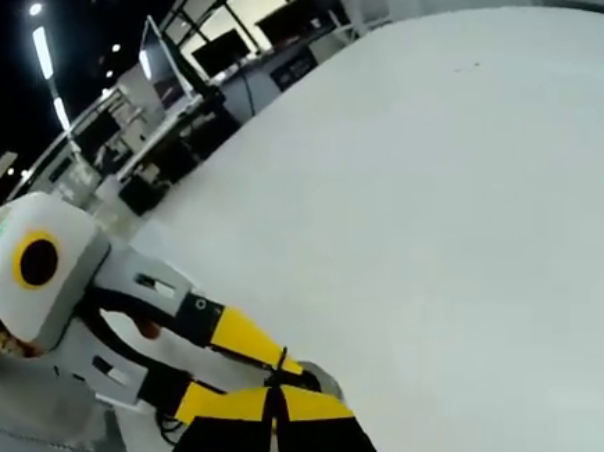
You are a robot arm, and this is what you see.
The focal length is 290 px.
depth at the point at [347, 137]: 33.3 cm.
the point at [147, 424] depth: 17.0 cm.
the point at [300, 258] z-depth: 22.9 cm.
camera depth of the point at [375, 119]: 33.2 cm.
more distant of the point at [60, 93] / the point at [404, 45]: The point at [60, 93].
